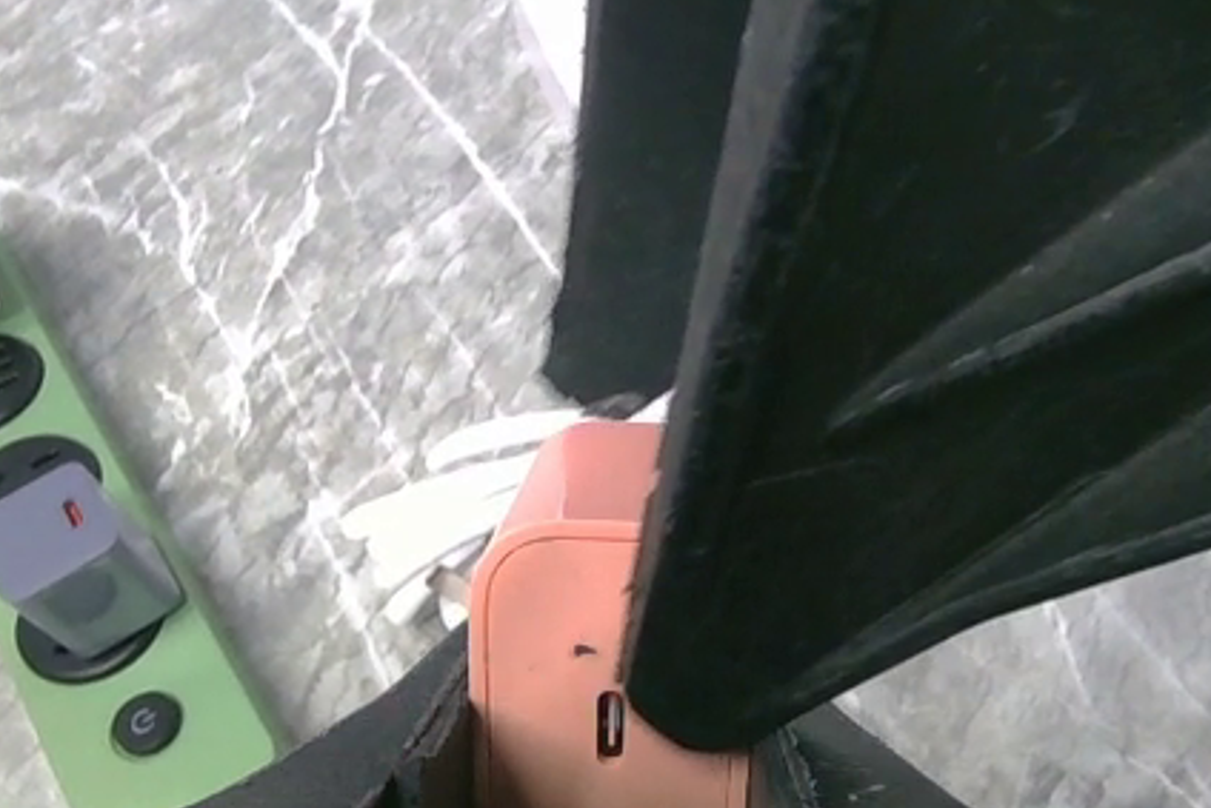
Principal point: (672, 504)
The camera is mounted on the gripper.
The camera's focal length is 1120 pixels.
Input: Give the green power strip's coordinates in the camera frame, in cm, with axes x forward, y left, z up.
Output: [25.7, 13.2, -6.5]
